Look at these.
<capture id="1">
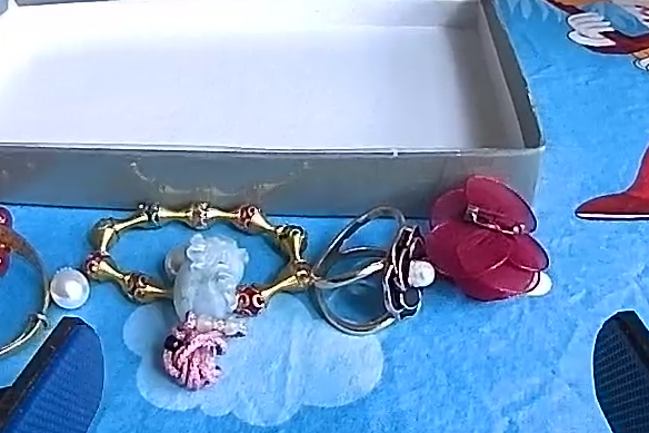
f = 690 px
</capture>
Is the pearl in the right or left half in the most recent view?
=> Left.
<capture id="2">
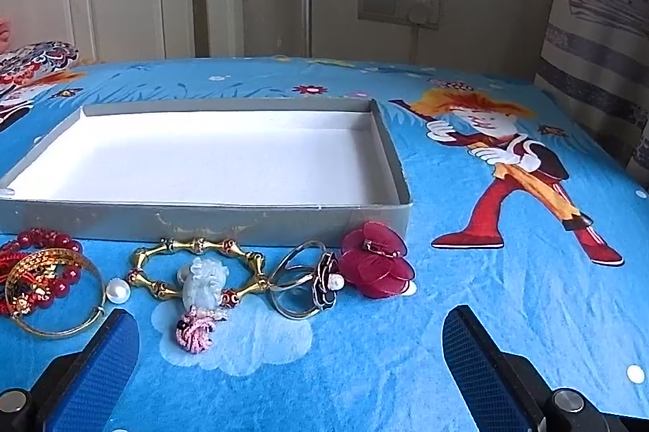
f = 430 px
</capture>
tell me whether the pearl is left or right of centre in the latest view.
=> Left.
